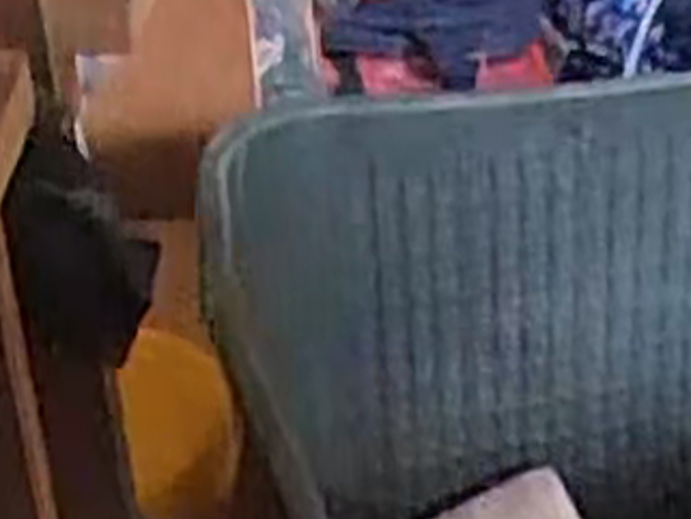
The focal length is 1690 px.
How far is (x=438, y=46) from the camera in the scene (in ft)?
5.756

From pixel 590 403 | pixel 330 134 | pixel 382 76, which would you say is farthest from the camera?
pixel 382 76

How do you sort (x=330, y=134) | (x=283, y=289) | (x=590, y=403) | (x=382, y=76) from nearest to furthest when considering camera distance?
(x=330, y=134), (x=283, y=289), (x=590, y=403), (x=382, y=76)

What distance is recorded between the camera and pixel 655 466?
1.096 meters

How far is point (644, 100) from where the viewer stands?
90.1 cm

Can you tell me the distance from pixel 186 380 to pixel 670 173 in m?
0.290

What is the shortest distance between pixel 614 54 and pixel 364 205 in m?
1.107

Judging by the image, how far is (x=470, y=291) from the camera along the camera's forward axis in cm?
98.3

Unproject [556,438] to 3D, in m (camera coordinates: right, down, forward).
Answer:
(0.129, 0.109, 1.070)

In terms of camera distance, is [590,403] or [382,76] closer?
[590,403]

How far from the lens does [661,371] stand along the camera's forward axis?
3.457 feet

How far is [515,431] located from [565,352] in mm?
66

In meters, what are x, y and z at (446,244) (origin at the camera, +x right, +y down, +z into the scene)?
(0.056, -0.009, 0.951)

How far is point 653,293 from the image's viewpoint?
1016 mm

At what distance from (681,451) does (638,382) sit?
0.067 metres

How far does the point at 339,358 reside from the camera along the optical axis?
99.5 centimetres

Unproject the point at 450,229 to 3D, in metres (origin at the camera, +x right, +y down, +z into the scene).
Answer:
(0.058, -0.017, 0.943)

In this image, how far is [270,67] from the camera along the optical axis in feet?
3.568

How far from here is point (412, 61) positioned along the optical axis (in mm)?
1752

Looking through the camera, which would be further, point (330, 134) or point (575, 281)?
point (575, 281)

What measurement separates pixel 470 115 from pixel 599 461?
0.986 ft

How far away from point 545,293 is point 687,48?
1.014 metres

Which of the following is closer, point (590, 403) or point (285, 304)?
point (285, 304)
